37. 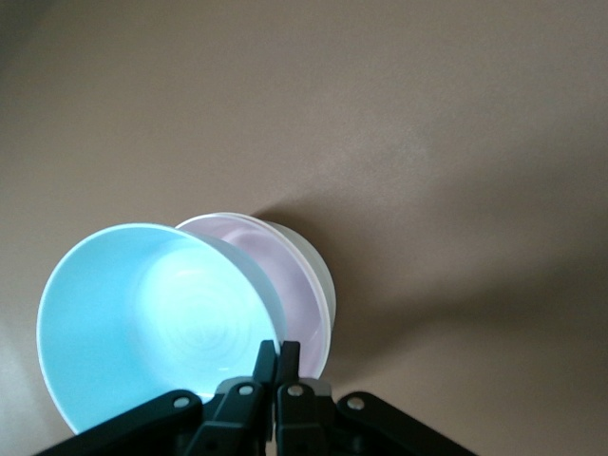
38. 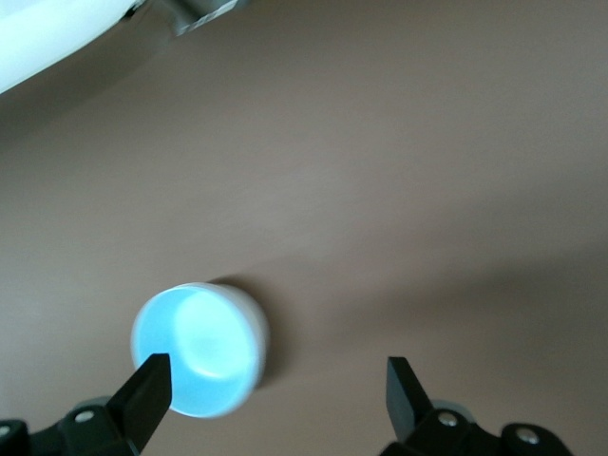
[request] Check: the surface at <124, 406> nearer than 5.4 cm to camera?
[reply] no
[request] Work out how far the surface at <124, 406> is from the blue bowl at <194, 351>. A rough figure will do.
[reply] Around 27 cm, point to point.
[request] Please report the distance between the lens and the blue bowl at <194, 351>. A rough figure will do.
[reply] Depth: 37 cm.
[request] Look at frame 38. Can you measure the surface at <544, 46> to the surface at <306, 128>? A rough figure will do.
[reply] Just about 21 cm.
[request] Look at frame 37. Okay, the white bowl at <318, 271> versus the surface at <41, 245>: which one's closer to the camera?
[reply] The white bowl at <318, 271> is nearer.
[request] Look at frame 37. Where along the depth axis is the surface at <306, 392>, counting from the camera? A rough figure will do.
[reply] The camera is 12 cm from the surface at <306, 392>.
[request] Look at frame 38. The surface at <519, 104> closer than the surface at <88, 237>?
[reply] yes
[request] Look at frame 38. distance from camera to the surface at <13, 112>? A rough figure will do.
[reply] Estimated at 44 cm.
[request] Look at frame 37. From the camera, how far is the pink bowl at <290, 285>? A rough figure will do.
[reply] Roughly 23 cm.
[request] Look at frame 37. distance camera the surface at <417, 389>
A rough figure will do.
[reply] Its depth is about 22 cm.
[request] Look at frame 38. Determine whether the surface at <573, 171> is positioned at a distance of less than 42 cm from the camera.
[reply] yes
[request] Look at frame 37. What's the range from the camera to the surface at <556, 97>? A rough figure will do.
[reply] The camera is 18 cm from the surface at <556, 97>.
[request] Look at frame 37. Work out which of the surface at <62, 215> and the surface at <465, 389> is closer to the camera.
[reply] The surface at <465, 389> sits closer.
